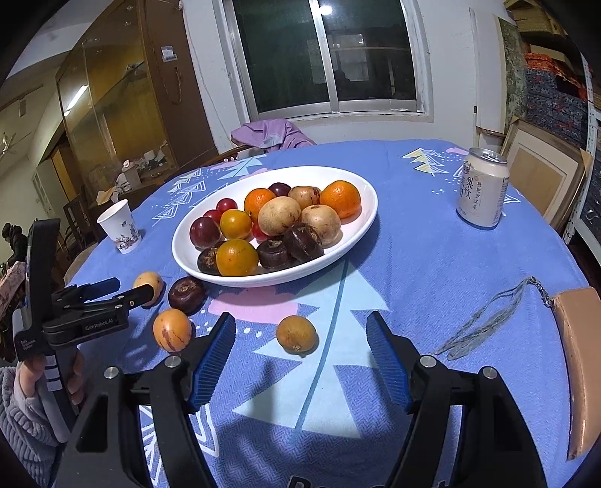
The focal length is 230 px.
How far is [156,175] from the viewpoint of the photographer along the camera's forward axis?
1.080 meters

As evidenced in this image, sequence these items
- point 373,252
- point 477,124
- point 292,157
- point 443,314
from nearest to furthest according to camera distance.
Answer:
point 443,314
point 373,252
point 292,157
point 477,124

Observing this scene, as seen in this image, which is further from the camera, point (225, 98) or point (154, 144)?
point (154, 144)

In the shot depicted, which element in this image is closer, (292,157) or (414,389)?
(414,389)

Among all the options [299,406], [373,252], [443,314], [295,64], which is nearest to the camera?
[299,406]

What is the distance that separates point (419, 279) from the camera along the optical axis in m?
0.192

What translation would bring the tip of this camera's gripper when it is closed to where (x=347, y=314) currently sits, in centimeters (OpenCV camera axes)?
(3.6, 1.0, 5.3)

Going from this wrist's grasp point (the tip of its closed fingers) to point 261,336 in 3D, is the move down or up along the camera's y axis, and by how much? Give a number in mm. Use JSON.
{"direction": "down", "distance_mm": 28}

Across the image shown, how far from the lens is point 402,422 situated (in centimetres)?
10.6

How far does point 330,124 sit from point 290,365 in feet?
4.435

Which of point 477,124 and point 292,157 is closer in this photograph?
point 292,157

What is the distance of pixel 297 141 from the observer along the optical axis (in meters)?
0.949

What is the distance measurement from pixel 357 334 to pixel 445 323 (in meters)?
0.072

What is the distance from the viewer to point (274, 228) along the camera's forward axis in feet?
0.701

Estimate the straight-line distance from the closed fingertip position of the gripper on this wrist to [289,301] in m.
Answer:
0.074

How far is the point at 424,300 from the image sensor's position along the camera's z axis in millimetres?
174

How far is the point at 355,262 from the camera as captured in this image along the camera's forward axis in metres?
0.224

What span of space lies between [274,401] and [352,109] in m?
1.467

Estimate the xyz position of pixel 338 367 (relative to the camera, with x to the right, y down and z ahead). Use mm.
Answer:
(26, 78, 148)

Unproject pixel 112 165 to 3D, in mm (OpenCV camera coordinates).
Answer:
(-1536, -734, 1295)

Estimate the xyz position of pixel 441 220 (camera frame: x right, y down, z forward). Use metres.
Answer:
(0.175, -0.045, 0.251)

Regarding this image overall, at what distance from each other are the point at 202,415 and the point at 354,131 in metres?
1.398

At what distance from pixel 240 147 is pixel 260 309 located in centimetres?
112.8

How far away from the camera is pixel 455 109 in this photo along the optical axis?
0.901 meters

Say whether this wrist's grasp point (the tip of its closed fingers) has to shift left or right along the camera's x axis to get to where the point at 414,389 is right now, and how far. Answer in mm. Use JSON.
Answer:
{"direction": "right", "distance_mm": 38}

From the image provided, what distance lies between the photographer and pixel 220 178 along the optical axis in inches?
19.71

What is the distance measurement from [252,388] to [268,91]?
1.595m
